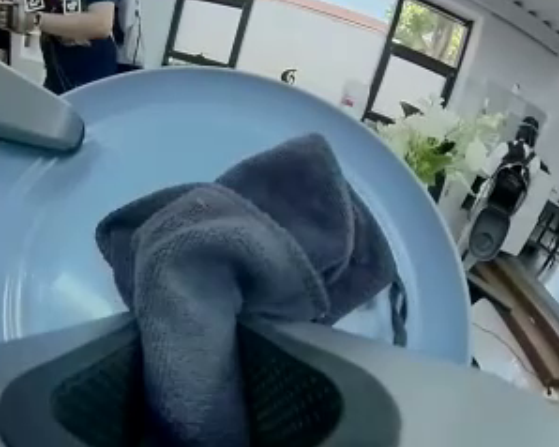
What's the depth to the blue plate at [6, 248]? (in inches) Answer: roughly 3.7in
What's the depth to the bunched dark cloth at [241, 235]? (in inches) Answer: roughly 3.6in
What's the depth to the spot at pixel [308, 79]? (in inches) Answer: roughly 121.5in
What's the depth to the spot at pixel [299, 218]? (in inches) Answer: roughly 4.4in
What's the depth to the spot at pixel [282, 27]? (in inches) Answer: roughly 112.1in
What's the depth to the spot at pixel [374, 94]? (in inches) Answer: roughly 123.3in
